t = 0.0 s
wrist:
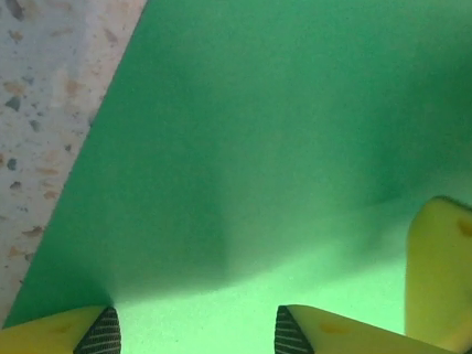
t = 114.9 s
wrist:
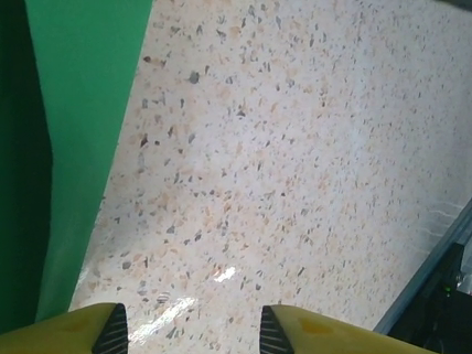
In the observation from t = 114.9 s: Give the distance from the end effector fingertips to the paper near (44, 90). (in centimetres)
roughly 5.7 cm
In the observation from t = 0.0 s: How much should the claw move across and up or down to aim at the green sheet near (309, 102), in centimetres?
The offset is 2.5 cm to the right and 4.3 cm up.
